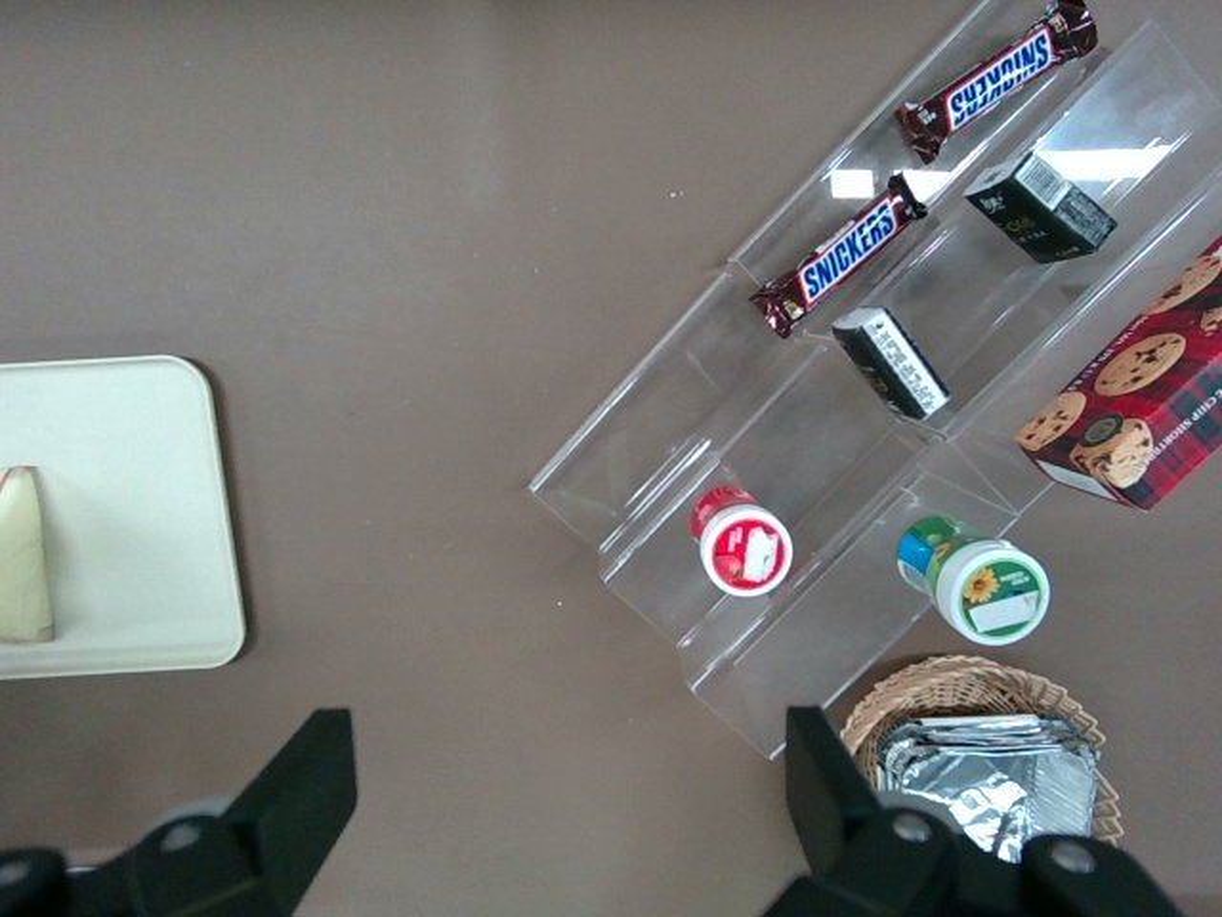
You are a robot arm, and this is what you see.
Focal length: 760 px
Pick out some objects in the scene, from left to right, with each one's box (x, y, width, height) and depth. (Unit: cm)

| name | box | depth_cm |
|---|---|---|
| clear plastic organizer | [531, 25, 691, 730] | 59.4 |
| small red white jar | [691, 485, 101, 113] | 40.0 |
| chocolate bar | [750, 174, 176, 164] | 49.7 |
| small black box | [832, 308, 117, 112] | 43.8 |
| wicker basket | [842, 655, 281, 189] | 60.9 |
| white green-labeled jar | [897, 516, 153, 130] | 38.6 |
| small black box | [964, 153, 153, 111] | 43.9 |

